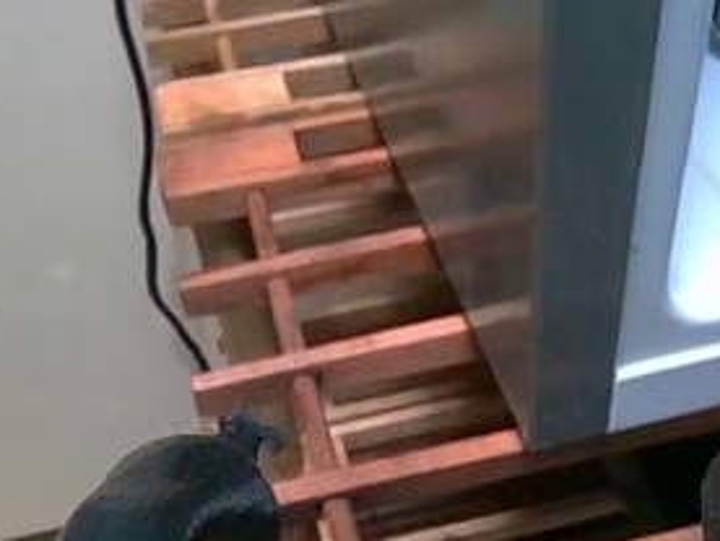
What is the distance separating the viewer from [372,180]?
15.15 inches

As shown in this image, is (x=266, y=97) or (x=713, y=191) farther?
(x=266, y=97)

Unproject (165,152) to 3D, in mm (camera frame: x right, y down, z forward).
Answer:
(-72, -43, 398)

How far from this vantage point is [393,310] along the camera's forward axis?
0.362m

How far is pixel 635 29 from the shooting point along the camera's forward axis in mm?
201

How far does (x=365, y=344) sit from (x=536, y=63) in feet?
0.413

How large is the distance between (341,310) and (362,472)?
89 millimetres

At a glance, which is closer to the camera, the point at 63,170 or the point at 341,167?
the point at 341,167

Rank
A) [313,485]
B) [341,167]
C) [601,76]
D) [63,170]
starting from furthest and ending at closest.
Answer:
1. [63,170]
2. [341,167]
3. [313,485]
4. [601,76]

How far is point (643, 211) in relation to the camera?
0.771ft

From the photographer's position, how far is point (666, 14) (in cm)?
20.1

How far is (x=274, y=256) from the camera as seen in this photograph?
13.75 inches

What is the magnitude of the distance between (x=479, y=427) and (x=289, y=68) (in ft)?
0.593

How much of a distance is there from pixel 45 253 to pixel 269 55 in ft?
1.009

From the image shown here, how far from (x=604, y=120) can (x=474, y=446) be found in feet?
0.350

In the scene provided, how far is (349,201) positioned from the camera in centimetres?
38.3

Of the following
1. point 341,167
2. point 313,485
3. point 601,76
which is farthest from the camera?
point 341,167

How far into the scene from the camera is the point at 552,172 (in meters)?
0.221

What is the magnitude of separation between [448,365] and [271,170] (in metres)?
0.109

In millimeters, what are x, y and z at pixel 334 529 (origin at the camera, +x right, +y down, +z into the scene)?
(-7, 68, 272)

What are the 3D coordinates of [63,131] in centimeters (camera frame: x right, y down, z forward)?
(-18.0, -8.4, 65.7)

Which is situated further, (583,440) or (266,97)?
(266,97)

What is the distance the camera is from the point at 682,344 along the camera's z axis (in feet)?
0.871
